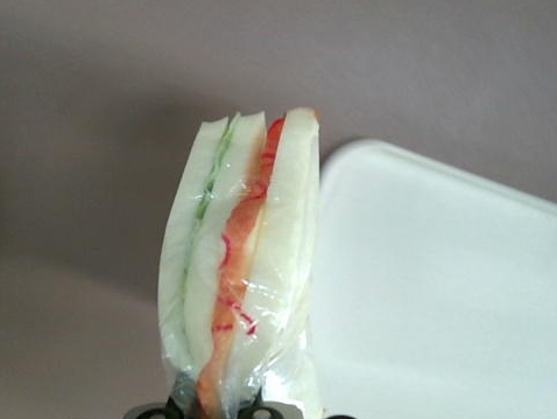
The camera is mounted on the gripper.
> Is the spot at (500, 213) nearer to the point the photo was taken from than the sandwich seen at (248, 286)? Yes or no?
no
